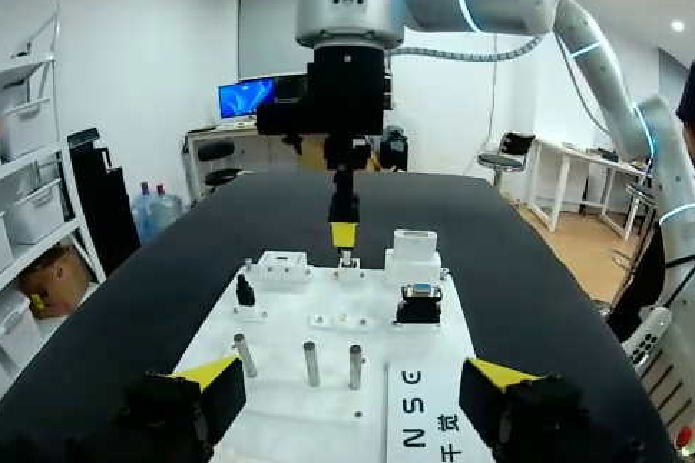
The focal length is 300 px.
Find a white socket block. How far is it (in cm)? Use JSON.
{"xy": [414, 245], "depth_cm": 31.0}
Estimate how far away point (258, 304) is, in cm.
29.8
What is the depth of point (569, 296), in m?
0.307
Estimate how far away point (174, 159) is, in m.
2.342
